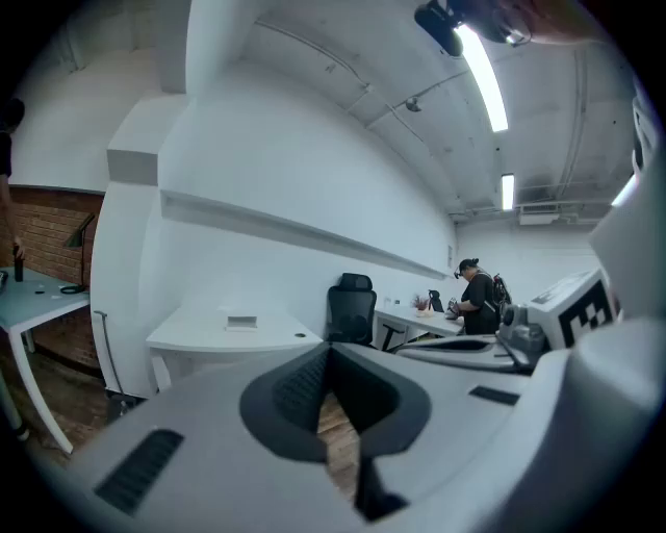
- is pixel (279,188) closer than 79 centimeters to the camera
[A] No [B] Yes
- [A]
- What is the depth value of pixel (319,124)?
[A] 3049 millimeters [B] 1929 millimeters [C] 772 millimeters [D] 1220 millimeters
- [D]
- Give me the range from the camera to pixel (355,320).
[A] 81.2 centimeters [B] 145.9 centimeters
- [B]
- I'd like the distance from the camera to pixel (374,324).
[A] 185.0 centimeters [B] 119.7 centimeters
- [A]
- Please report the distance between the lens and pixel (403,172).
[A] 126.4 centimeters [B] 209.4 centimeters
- [B]
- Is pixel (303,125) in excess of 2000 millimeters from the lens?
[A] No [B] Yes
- [A]
